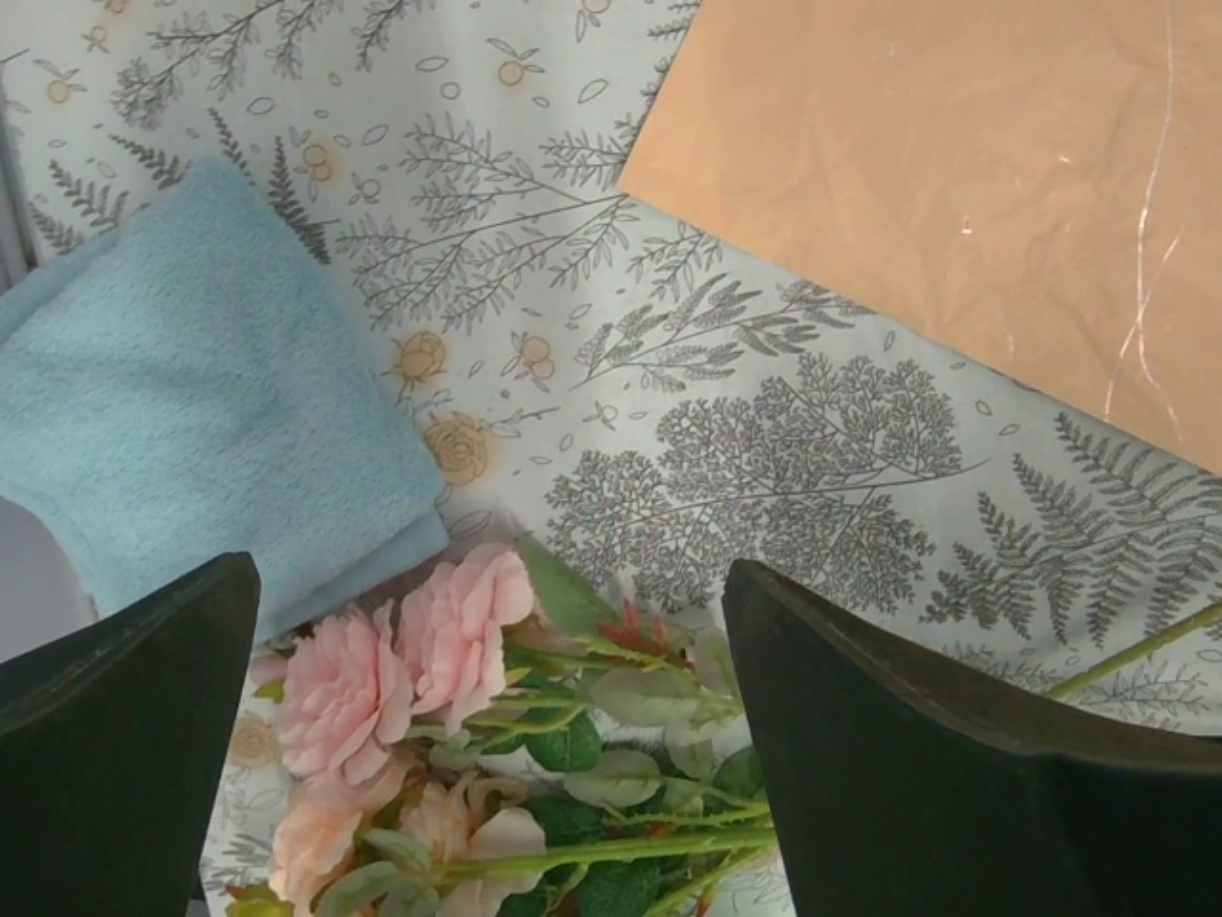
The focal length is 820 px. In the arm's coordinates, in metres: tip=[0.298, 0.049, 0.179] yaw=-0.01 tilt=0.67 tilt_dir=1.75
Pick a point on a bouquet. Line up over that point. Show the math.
Bouquet: at (459, 688)
Going straight down, the gripper lands at: (564, 420)
Offset right in the image ≈ -0.031 m
Offset up in the image ≈ -0.087 m
Image right, in the arm's axes = (cos(yaw), sin(yaw)) = (cos(-0.01), sin(-0.01)) = (1.000, -0.010)
Image up, in the arm's axes = (-sin(yaw), cos(yaw)) = (0.010, 1.000)
Move = offset right * image right + offset up * image up = -0.031 * (1.000, -0.010) + (-0.087) * (0.010, 1.000) = (-0.032, -0.087) m
Target = tip + move = (0.298, 0.049) + (-0.032, -0.087) = (0.266, -0.038) m
Distance to move = sqrt((-0.032)^2 + (-0.087)^2) = 0.093 m
Lined up to begin with (within 0.02 m)? 0.093 >= 0.02, so no
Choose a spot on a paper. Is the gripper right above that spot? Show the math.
Paper: at (1016, 163)
Going straight down, the gripper lands at: (564, 420)
Offset right in the image ≈ 0.148 m
Offset up in the image ≈ 0.091 m
Image right, in the arm's axes = (cos(yaw), sin(yaw)) = (cos(-0.01), sin(-0.01)) = (1.000, -0.010)
Image up, in the arm's axes = (-sin(yaw), cos(yaw)) = (0.010, 1.000)
Move = offset right * image right + offset up * image up = 0.148 * (1.000, -0.010) + 0.091 * (0.010, 1.000) = (0.149, 0.090) m
Target = tip + move = (0.298, 0.049) + (0.149, 0.090) = (0.447, 0.139) m
Distance to move = sqrt(0.149^2 + 0.090^2) = 0.174 m
Lined up (within 0.02 m)? 0.174 >= 0.02, so no
